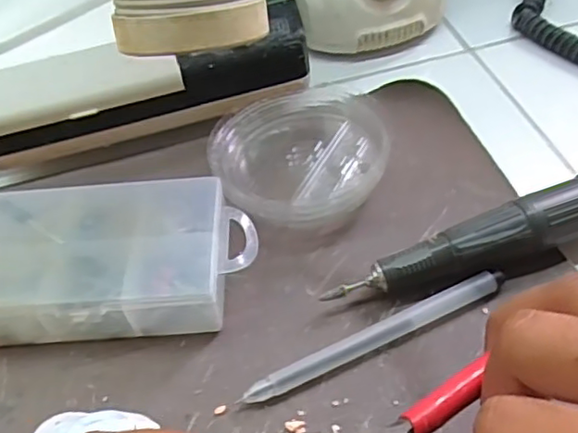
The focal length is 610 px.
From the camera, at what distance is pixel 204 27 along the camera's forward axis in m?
0.230

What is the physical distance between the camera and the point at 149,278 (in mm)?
271

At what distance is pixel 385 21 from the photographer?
388mm

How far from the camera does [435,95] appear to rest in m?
0.362

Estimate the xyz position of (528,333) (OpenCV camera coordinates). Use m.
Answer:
(0.064, 0.031, 0.165)

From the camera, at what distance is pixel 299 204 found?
0.318 m

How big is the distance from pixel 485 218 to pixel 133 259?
0.161 metres

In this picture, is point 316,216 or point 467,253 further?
point 316,216

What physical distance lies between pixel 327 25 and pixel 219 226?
17.3 centimetres

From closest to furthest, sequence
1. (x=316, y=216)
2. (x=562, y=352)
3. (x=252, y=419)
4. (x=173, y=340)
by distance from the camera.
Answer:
(x=562, y=352)
(x=252, y=419)
(x=173, y=340)
(x=316, y=216)

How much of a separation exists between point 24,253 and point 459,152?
230 mm

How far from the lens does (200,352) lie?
0.905 feet

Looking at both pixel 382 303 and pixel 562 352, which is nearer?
pixel 562 352

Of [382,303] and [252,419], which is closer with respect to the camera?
[252,419]

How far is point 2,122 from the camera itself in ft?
1.066

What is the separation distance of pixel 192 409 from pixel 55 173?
0.174 metres

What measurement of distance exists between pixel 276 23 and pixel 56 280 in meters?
0.178

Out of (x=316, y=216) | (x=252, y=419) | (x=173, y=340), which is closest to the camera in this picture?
(x=252, y=419)

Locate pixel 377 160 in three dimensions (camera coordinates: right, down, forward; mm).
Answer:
(46, -29, 321)

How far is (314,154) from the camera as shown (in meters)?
0.329

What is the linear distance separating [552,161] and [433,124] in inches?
2.66

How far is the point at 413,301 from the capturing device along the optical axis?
285 mm

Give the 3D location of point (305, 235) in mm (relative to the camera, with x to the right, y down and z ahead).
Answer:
(8, 10, 311)
